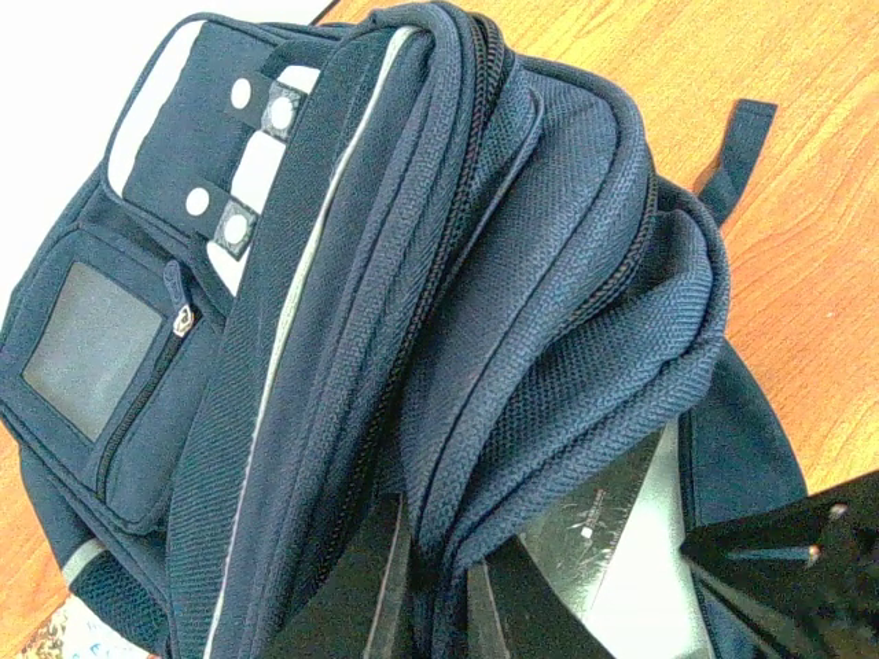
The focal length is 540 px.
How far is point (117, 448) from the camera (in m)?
0.315
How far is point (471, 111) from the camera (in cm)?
10.1
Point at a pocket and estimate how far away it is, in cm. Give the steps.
Position in the image: (107, 349)
Opposite edges: (66, 483), (141, 249)
Size in the image = √((141 − 66)² + (483 − 249)²) = 246 px
True size ≈ 14.8 cm
Distance = focal length × true size / size in the image = 540 × 14.8 / 246 = 32.5 cm
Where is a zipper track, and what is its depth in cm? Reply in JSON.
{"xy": [160, 367], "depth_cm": 31.1}
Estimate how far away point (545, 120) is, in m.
0.108
